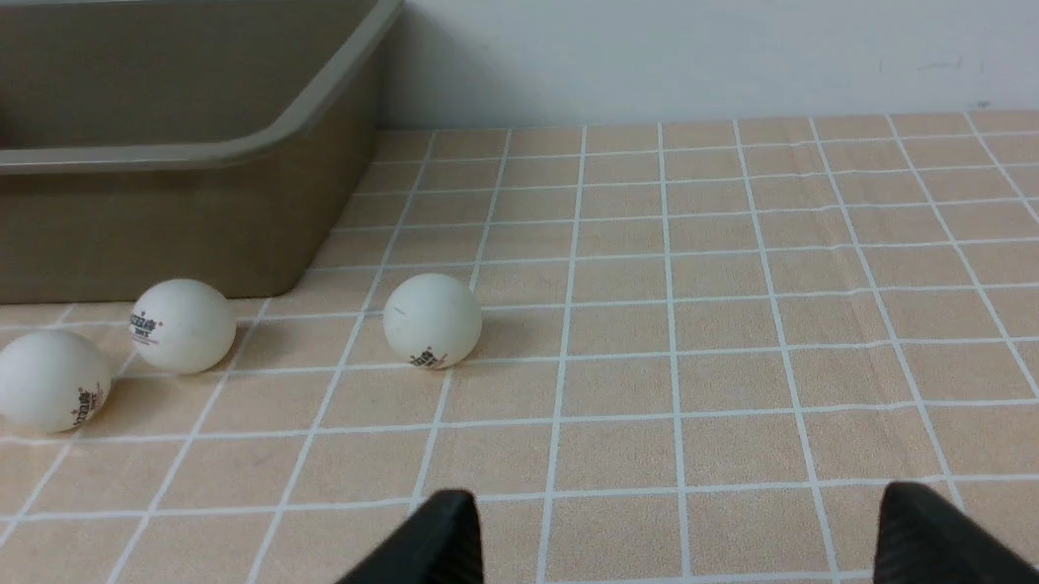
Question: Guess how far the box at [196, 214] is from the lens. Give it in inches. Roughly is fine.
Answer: 15 in.

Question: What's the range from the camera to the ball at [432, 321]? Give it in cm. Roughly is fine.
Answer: Roughly 36 cm from the viewpoint.

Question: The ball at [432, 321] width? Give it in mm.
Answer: That'd be about 40 mm.

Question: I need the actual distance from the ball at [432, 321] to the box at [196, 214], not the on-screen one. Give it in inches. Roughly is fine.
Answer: 5 in or so.

